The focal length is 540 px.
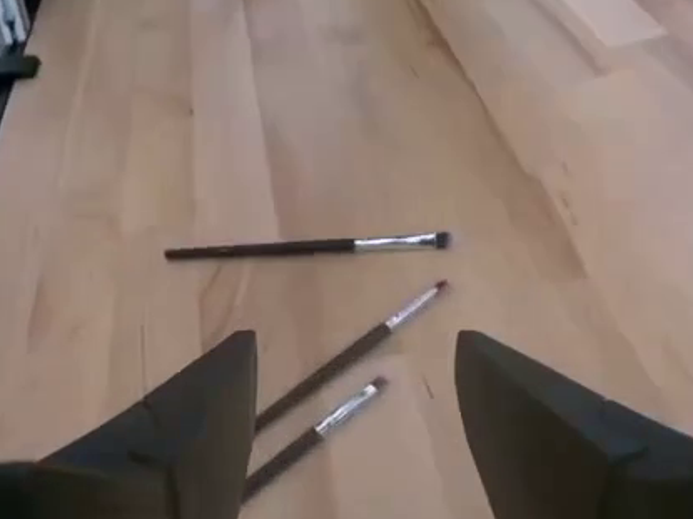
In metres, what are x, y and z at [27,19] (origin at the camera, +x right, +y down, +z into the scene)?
(-0.292, -0.220, 0.473)

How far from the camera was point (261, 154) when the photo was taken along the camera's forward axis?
33.4 cm

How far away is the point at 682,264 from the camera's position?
10.15 inches

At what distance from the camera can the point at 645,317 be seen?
0.797 feet

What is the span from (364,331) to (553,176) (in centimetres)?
13.7

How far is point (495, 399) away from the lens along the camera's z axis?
90 millimetres

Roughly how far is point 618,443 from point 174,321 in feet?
0.759

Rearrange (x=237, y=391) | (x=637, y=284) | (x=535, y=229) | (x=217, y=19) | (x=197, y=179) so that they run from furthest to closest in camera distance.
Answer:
(x=217, y=19) → (x=197, y=179) → (x=535, y=229) → (x=637, y=284) → (x=237, y=391)

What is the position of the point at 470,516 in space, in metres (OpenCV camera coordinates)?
(0.045, 0.094, 0.201)

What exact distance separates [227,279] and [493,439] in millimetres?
206

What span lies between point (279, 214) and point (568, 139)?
16.9 cm

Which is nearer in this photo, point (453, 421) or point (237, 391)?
point (237, 391)

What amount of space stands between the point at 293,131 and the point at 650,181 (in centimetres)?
20.3

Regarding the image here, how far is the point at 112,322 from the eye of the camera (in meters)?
0.268

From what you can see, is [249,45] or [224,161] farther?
[249,45]

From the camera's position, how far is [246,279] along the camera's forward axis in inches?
10.86

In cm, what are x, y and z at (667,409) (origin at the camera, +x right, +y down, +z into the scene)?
(12.4, 5.9, 21.8)

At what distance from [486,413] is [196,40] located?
1.365 ft

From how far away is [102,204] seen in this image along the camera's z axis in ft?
1.054

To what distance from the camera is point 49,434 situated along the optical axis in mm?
233

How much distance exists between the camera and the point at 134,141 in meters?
0.356

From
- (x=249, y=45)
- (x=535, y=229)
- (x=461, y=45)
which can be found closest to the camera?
(x=535, y=229)
